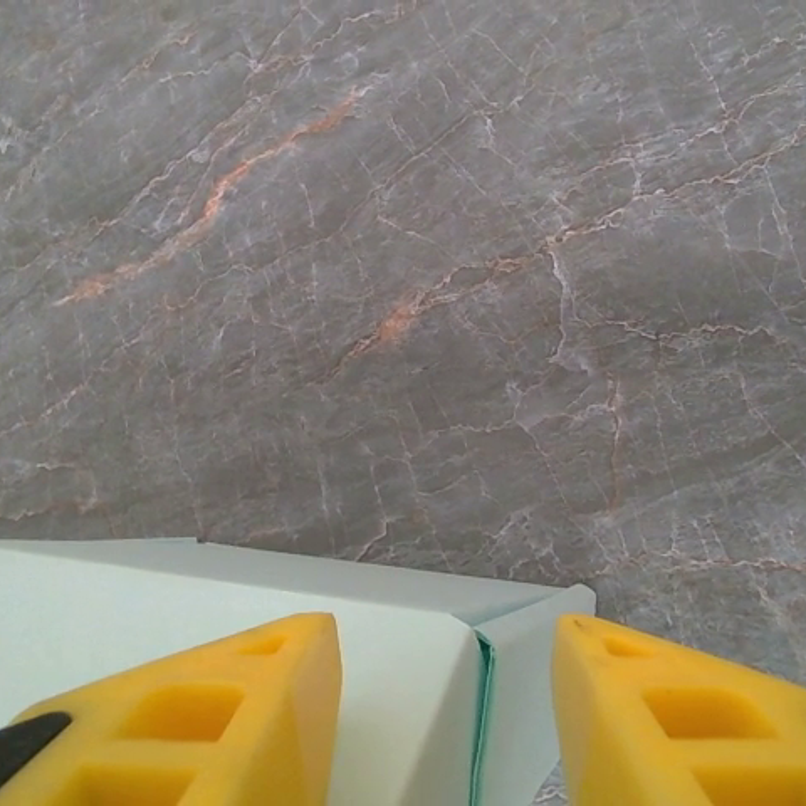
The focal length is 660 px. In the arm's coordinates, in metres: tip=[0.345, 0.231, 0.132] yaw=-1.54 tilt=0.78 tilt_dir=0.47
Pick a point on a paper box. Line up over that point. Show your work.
Paper box: at (10, 622)
Where the gripper would land: (474, 635)
Error right in the image: about -0.109 m
Error up in the image: about -0.003 m
Image right, in the arm's axes = (cos(yaw), sin(yaw)) = (cos(-1.54), sin(-1.54)) = (0.031, -1.000)
Image up, in the arm's axes = (-sin(yaw), cos(yaw)) = (1.000, 0.031)
Move = error right * image right + error up * image up = -0.109 * (0.031, -1.000) + (-0.003) * (1.000, 0.031) = (-0.006, 0.109) m
New position = tip + move = (0.345, 0.231) + (-0.006, 0.109) = (0.339, 0.340) m
Length of the move = sqrt((-0.006)^2 + 0.109^2) = 0.109 m
Already lined up (within 0.02 m)? 0.109 >= 0.02, so no
